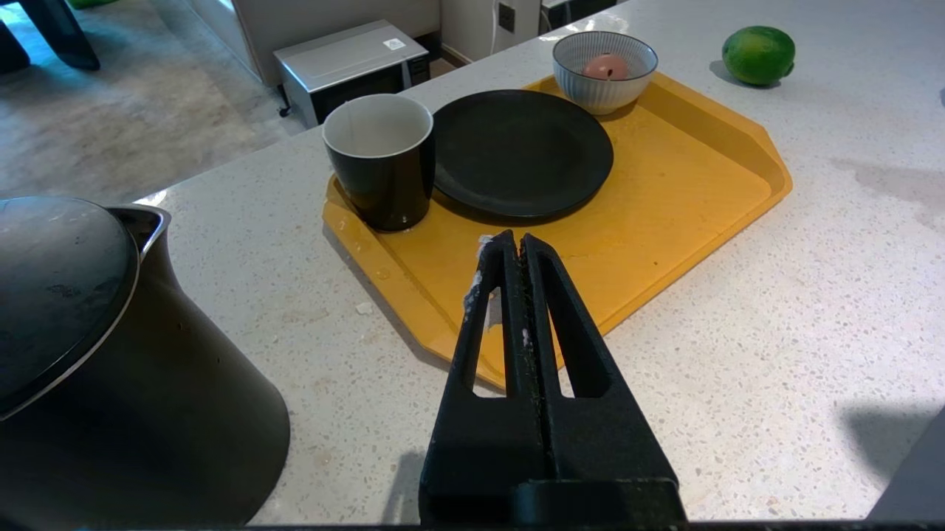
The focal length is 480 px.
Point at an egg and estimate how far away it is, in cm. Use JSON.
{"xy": [606, 66], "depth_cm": 54.6}
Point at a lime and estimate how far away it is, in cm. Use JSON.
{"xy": [758, 54], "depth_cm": 57.0}
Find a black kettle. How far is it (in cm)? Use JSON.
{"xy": [110, 369], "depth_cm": 17.6}
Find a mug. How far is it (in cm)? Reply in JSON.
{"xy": [379, 165], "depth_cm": 36.8}
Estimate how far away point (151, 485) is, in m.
0.216
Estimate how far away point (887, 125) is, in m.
0.552
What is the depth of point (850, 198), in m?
0.474
